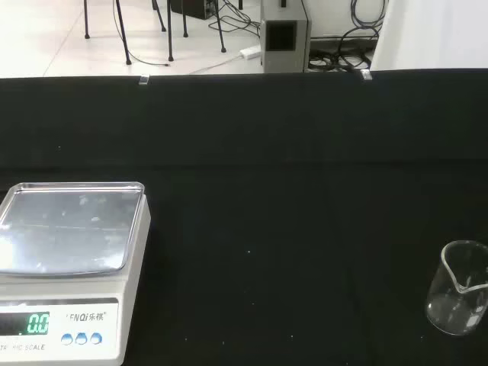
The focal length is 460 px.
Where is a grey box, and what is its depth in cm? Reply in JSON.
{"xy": [284, 34], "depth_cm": 215.6}
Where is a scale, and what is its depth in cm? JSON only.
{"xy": [71, 267], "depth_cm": 53.9}
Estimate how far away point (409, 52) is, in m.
1.536
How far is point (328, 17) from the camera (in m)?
2.551
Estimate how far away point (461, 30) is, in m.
1.256
